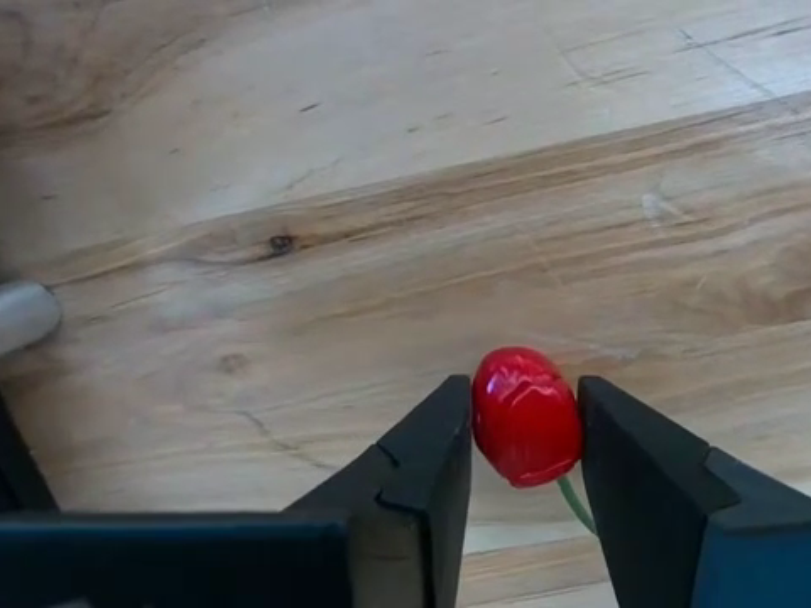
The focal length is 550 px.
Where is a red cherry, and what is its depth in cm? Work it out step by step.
Location: (526, 423)
Edge pixels: (509, 348), (538, 483)
Span in the image = sqrt((538 - 509)^2 + (483 - 348)^2) = 138 px
Physical span ≈ 2.6 cm
Depth = focal length * physical span / span in the image = 550 * 2.6 / 138 = 10.4 cm
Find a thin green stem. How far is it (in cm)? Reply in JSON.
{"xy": [571, 499], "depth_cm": 12.4}
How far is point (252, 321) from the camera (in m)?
0.11
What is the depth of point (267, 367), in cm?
11.6
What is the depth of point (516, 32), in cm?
9.4
